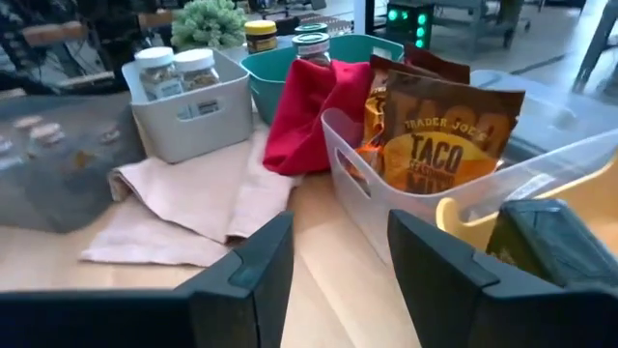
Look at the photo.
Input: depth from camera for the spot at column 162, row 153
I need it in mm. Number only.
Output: 376
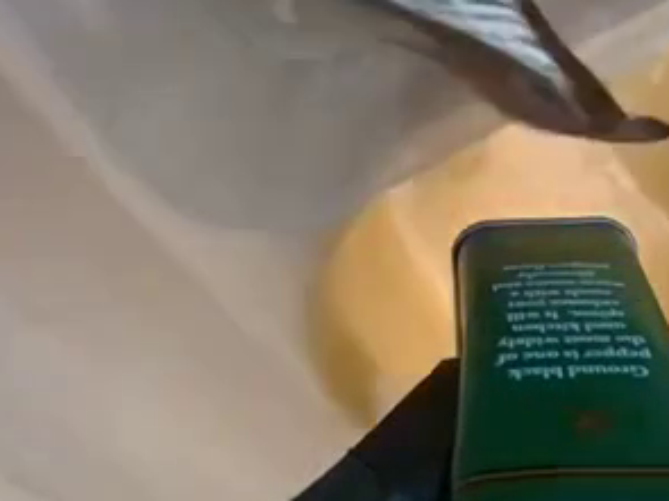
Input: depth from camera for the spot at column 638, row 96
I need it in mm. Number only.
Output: 205
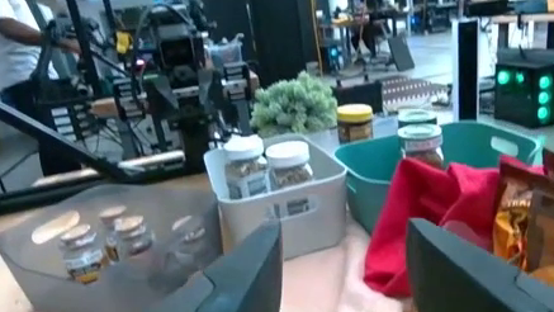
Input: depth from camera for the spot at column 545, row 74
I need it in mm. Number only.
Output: 3147
